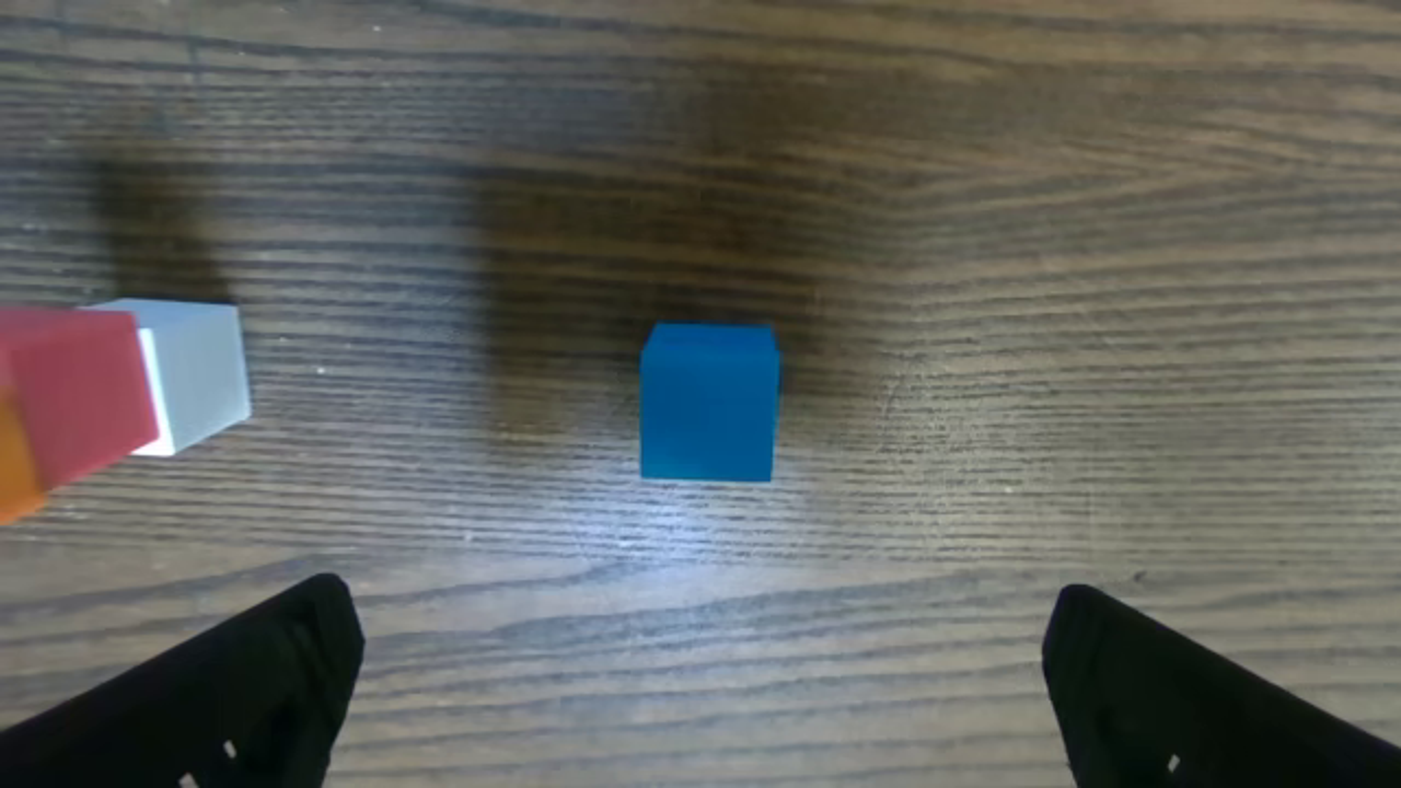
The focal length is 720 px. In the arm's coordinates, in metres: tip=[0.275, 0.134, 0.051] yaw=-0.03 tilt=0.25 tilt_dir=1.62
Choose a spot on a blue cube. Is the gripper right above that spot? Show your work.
Blue cube: at (708, 362)
Spot straight below the gripper: (708, 462)
Offset right in the image ~ -0.001 m
Offset up in the image ~ 0.029 m
Image right, in the arm's axes = (cos(yaw), sin(yaw)) = (cos(-0.03), sin(-0.03)) = (1.000, -0.030)
Image up, in the arm's axes = (-sin(yaw), cos(yaw)) = (0.030, 1.000)
Move = offset right * image right + offset up * image up = -0.001 * (1.000, -0.030) + 0.029 * (0.030, 1.000) = (0.000, 0.029) m
Target = tip + move = (0.275, 0.134) + (0.000, 0.029) = (0.275, 0.163) m
Distance to move = sqrt(0.000**2 + 0.029**2) = 0.029 m
Lined up (within 0.02 m)? 0.029 >= 0.02, so no
